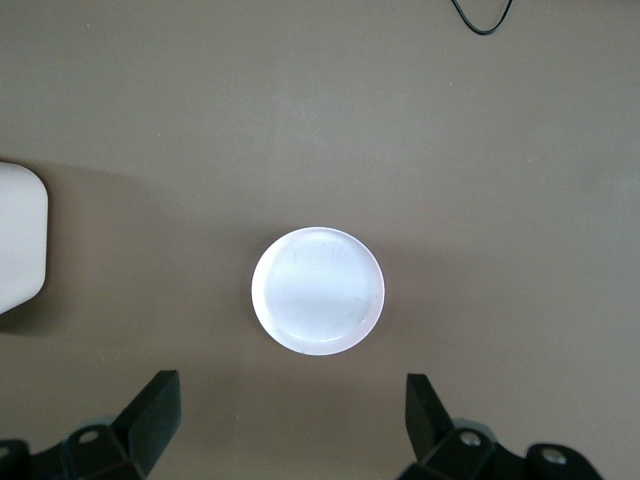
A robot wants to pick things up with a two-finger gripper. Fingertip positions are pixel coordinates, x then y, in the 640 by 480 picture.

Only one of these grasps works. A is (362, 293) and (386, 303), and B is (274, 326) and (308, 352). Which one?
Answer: A

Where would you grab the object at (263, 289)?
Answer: [[361, 294], [389, 297]]

